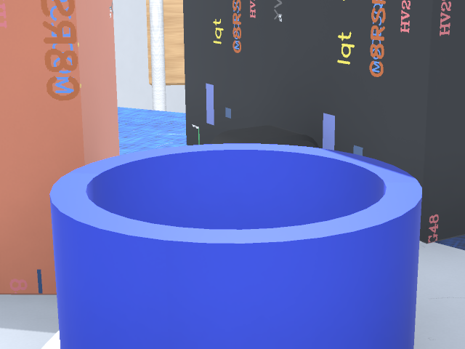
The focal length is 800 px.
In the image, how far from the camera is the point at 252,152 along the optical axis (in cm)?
24.2

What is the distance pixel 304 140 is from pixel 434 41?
72 millimetres

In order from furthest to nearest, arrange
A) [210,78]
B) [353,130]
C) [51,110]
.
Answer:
[210,78] → [353,130] → [51,110]

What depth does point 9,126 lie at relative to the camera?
24.2 cm

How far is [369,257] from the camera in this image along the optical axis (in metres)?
0.171

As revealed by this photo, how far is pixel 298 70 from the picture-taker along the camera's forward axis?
35.8 cm

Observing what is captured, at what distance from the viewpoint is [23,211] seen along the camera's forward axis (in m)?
0.249

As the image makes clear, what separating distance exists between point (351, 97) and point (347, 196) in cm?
10.8

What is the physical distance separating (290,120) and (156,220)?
0.145 m

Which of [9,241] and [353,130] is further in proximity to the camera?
[353,130]

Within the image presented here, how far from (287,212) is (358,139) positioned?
0.094m

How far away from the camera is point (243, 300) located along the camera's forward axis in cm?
16.3

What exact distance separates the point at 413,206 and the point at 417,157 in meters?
0.119

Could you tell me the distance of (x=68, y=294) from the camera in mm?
185

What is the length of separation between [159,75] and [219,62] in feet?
4.008

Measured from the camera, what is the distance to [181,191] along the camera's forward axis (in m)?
0.241

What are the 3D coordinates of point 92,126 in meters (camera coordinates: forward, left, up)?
(0.256, 0.045, 0.015)

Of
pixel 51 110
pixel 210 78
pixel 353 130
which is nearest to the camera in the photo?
pixel 51 110

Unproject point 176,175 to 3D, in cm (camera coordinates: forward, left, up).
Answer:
(23.9, 1.7, 0.0)

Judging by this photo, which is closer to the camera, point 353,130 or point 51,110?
point 51,110

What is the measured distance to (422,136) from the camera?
29.4cm

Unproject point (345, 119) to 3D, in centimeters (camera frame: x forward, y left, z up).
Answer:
(33.3, -4.7, 2.3)
